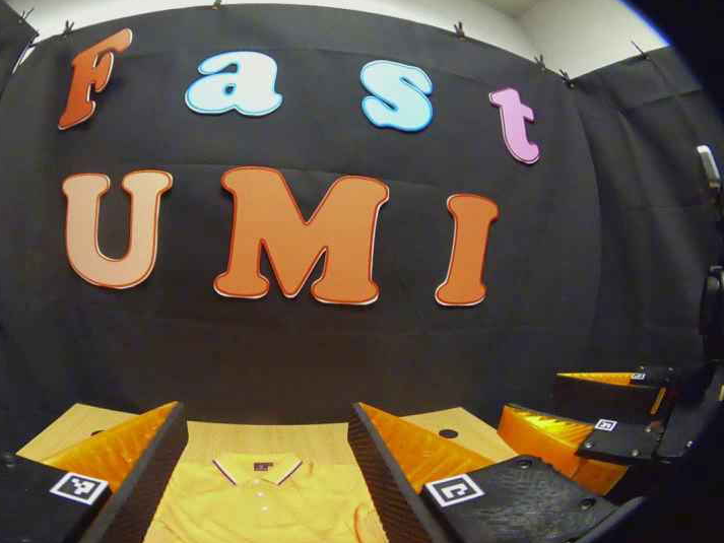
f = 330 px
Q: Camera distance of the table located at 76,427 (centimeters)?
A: Around 46.2 cm.
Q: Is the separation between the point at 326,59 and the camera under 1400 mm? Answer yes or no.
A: yes
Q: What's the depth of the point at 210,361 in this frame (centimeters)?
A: About 67.9 cm.
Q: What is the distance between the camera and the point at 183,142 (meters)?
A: I'd estimate 0.626 m.
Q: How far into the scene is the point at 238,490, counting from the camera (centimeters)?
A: Approximately 44.9 cm.
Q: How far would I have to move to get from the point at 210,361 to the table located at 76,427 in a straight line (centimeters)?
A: Just about 41.6 cm.
